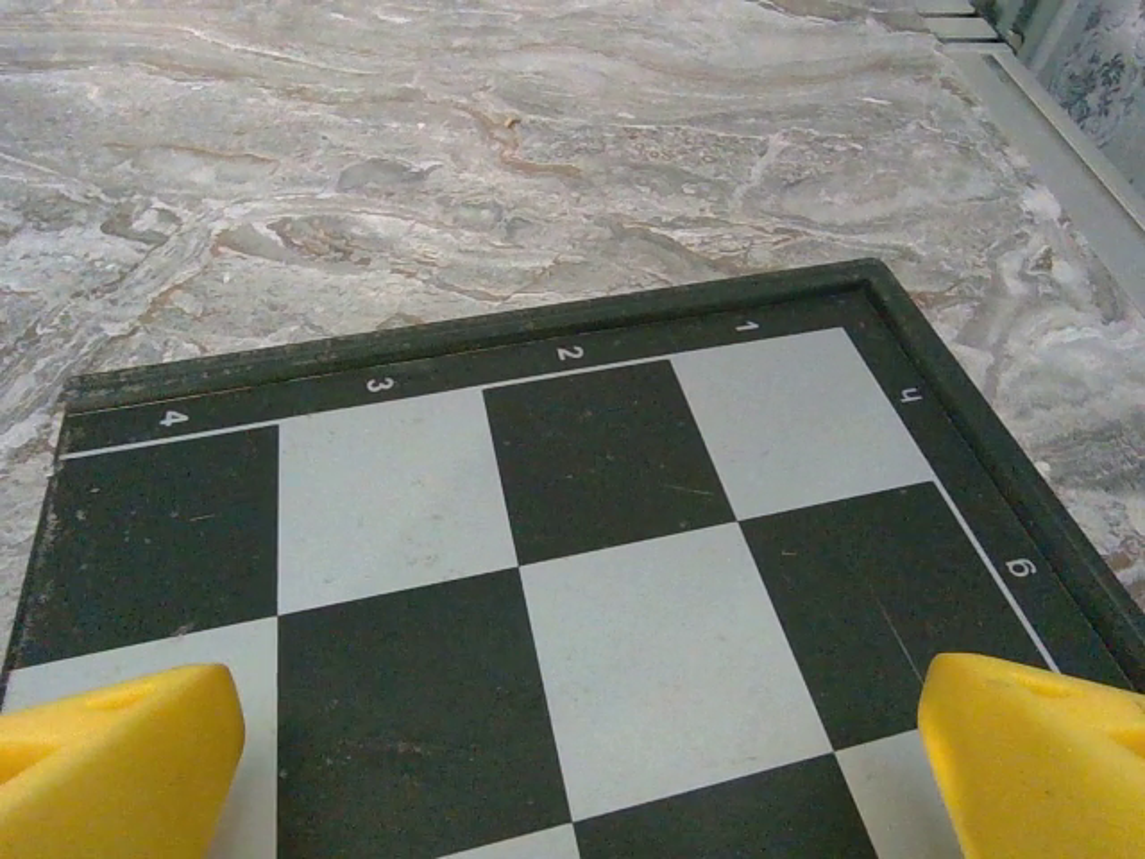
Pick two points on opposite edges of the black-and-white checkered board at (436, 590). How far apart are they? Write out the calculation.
True span ≈ 16.4 cm
Edges: (31, 590), (1011, 590)
Span in pixels = 1011 - 31 = 980 px
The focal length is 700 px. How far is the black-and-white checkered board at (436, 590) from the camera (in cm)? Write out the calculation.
Distance from the camera = focal length * true span / span in pixels = 700 * 16.4 / 980 = 11.7 cm
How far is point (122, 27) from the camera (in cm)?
31.3
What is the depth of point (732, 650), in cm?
11.1
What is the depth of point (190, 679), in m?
0.085
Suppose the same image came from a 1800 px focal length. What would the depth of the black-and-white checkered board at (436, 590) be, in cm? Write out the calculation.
Distance from the camera = focal length * true span / span in pixels = 1800 * 16.4 / 980 = 30.1 cm
